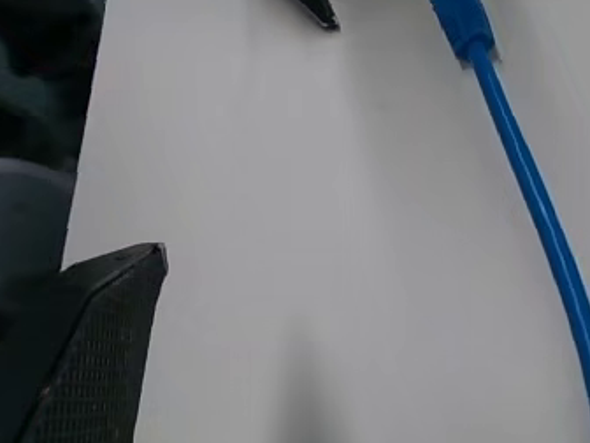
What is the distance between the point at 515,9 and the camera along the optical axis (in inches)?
7.22

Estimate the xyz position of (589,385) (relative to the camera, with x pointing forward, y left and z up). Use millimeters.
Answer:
(124, -54, -30)

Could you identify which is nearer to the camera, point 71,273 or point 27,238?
point 71,273

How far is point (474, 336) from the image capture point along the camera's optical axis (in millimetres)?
143

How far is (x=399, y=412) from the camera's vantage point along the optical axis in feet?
0.465

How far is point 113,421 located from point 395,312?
0.278 ft

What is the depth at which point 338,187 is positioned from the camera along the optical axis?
17.4 centimetres

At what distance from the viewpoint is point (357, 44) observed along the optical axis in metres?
0.193

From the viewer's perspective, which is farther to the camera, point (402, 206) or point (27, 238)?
point (27, 238)

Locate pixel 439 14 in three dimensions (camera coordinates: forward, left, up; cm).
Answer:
(18.4, -3.9, 5.6)

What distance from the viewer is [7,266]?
1.120 feet

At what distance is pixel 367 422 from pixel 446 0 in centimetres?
11.2

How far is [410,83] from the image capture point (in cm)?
18.3

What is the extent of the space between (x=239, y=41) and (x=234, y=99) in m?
0.021

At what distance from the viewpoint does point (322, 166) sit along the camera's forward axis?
0.178 meters

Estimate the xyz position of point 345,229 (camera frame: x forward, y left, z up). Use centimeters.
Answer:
(16.7, -1.2, -0.2)

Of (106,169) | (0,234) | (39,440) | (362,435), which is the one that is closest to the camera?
(39,440)

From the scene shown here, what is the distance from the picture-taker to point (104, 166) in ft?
0.654

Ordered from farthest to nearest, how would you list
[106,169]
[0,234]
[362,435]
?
1. [0,234]
2. [106,169]
3. [362,435]

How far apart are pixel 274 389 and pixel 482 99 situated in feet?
0.287

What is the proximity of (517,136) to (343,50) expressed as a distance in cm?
6.1

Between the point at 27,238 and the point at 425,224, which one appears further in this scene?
the point at 27,238

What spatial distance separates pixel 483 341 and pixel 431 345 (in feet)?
0.036
